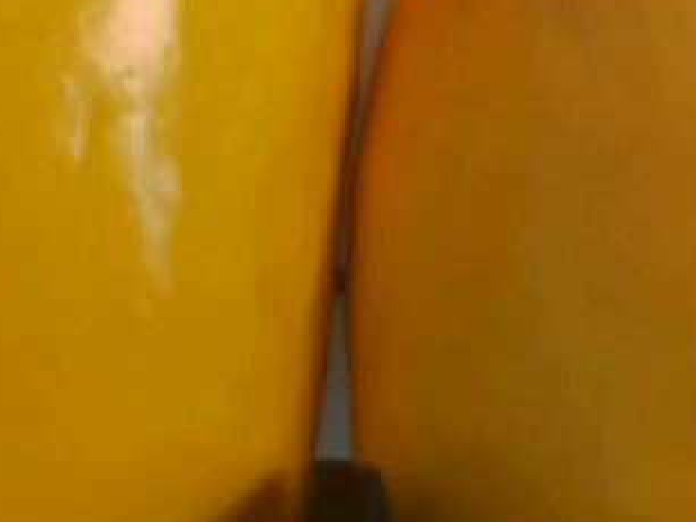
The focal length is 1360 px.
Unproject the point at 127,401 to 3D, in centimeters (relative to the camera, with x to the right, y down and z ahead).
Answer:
(-1.6, 1.0, 10.0)

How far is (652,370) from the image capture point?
0.095m

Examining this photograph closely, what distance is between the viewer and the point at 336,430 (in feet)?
0.485

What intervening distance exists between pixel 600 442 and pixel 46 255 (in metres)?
0.042

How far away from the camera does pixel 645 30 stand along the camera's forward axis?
10.0 cm

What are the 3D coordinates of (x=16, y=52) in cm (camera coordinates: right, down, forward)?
(-2.3, -1.5, 9.6)

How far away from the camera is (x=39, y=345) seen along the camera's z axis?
98 millimetres

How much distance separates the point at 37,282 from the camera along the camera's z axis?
0.097m

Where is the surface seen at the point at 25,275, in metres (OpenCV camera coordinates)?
(-0.023, 0.001, 0.097)

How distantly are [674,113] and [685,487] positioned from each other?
0.086ft

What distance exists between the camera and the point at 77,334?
98 mm

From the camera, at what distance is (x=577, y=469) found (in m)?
0.097

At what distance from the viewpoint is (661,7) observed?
10.0 centimetres

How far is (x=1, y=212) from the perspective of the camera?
0.096 meters
